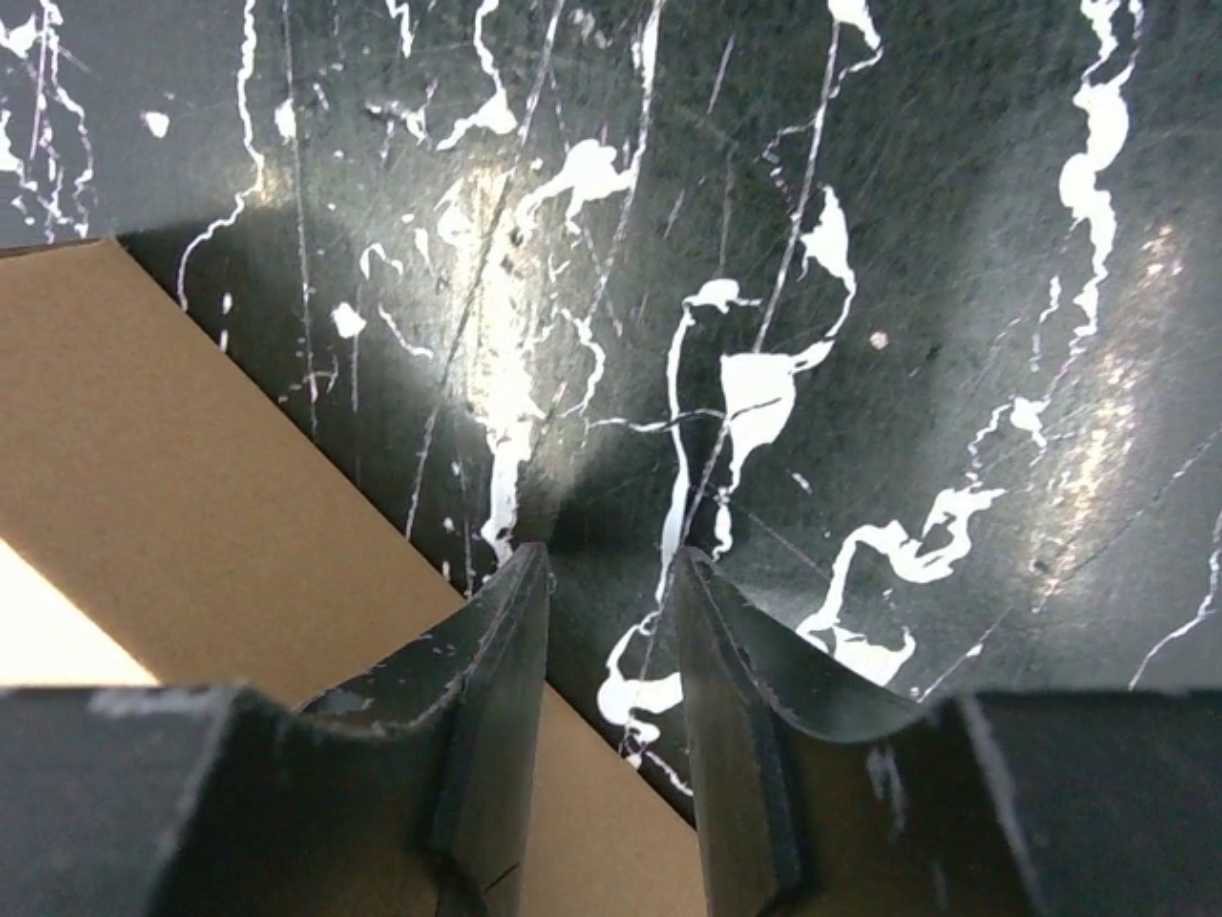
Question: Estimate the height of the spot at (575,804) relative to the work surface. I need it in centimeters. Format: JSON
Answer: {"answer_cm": 2.1}

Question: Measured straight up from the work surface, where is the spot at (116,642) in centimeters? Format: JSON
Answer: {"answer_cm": 5.8}

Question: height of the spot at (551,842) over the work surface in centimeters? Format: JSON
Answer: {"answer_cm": 3.1}

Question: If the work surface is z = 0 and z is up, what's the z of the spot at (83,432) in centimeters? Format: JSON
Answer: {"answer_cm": 3.4}

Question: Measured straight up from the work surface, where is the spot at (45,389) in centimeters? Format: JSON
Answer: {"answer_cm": 3.2}

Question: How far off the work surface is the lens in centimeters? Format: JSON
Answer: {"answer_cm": 13.1}

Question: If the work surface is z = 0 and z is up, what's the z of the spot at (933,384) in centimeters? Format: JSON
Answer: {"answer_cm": 0.0}

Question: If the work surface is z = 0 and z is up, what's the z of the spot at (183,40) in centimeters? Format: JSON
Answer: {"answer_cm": 0.0}

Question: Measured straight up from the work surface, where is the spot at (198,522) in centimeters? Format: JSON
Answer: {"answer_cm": 3.2}

